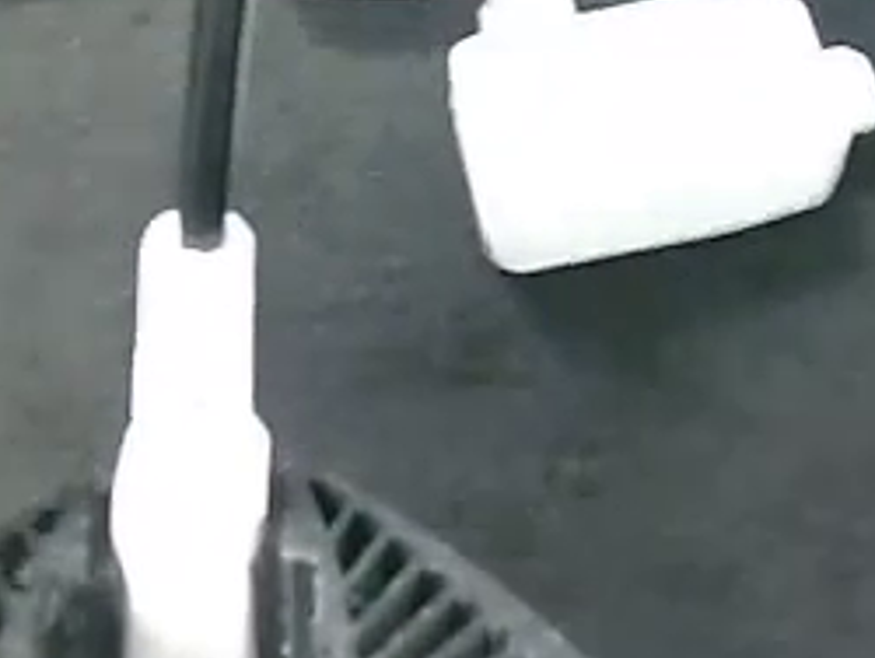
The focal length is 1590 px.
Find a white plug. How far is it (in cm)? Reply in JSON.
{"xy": [673, 120], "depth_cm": 21.1}
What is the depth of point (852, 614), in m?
0.202
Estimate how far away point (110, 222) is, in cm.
24.1
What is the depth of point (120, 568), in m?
0.122
